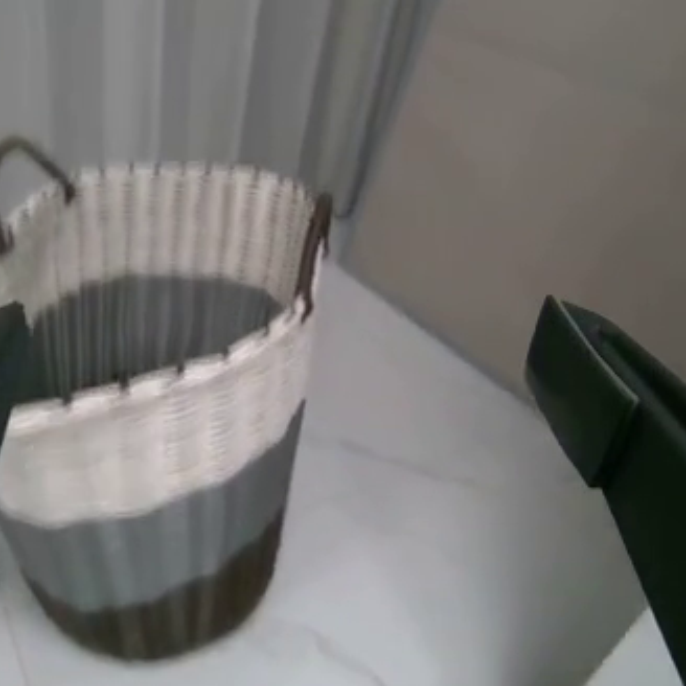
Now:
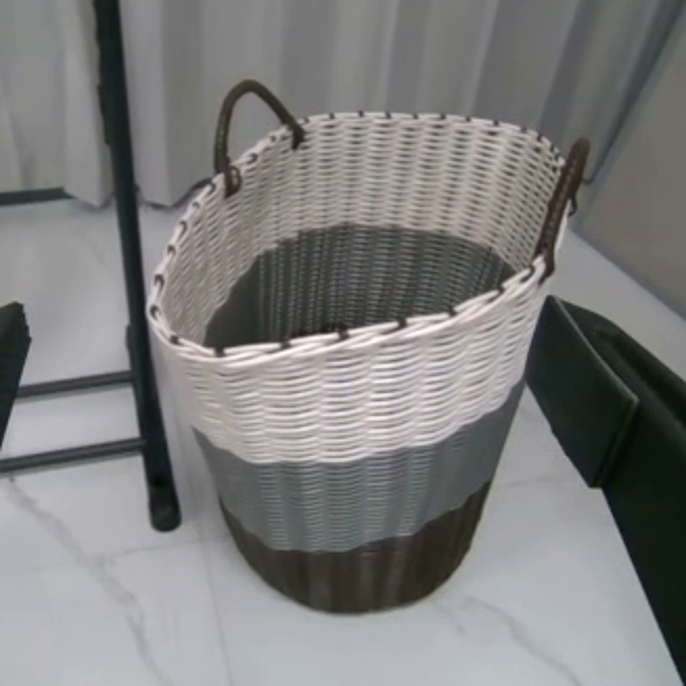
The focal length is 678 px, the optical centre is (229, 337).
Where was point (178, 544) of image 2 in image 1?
out of view
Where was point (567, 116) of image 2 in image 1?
[321, 162]
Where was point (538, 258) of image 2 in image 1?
[297, 299]
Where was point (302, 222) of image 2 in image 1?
[83, 274]
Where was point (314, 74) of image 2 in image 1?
[86, 125]
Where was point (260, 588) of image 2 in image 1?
[72, 652]
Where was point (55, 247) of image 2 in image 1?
out of view
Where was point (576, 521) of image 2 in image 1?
[363, 535]
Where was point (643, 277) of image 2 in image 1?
[395, 303]
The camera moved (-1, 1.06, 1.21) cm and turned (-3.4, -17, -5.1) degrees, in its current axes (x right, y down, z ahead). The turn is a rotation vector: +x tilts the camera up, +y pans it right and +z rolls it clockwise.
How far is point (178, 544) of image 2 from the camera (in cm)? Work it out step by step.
Match in image 1: out of view, so can't triangulate
Estimated depth: about 85.9 cm
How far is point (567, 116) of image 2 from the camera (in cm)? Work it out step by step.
Match in image 1: (321, 162)
Lens distortion: small
Without the rotation = (321, 162) rotated by (3.4, 17, 5.1) degrees = (565, 119)
Shift in y = 119 - 116 = 3 px, too small to triangulate
Estimated depth: about 166.1 cm
